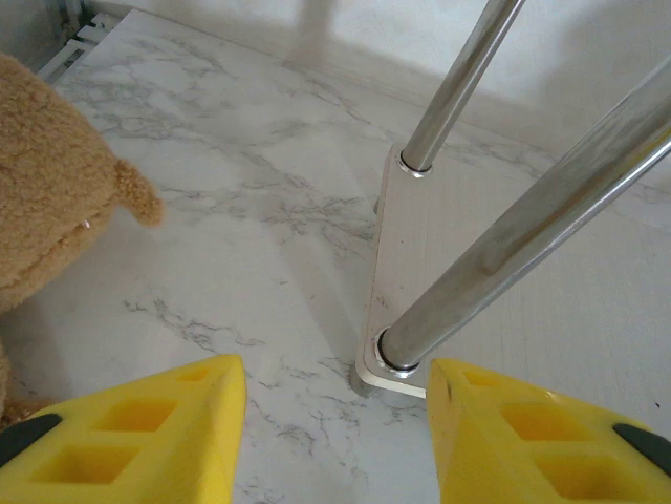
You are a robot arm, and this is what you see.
Question: What's the range from the camera to the brown teddy bear at x=52, y=200?
[A] 31.3 cm [B] 15.2 cm [C] 21.8 cm [D] 10.6 cm
Answer: [C]

Question: Measure the spot at pixel x=334, y=40 to the brown teddy bear at x=52, y=200, straight line.
[A] 33.5 cm [B] 22.7 cm
Answer: [A]

Question: How far is it from the spot at pixel x=276, y=376 over to the spot at pixel x=652, y=411?
[A] 12.2 cm [B] 24.5 cm
Answer: [B]

Question: Depth check: is the spot at pixel x=212, y=198 in front of the spot at pixel x=594, y=42 from the camera's point of view?
[A] Yes [B] No
Answer: [A]

Question: Which is nearest the camera out of the spot at pixel x=631, y=202 and the spot at pixel x=652, y=411?
[A] the spot at pixel x=652, y=411 [B] the spot at pixel x=631, y=202
Answer: [A]

Question: Is the spot at pixel x=334, y=40 nearer to the point the photo was taken from than the spot at pixel x=324, y=452?
[A] Yes [B] No
Answer: [B]

Question: How far is the spot at pixel x=276, y=376 from me, looking through this camera?
[A] 27.8 cm [B] 17.4 cm
Answer: [A]

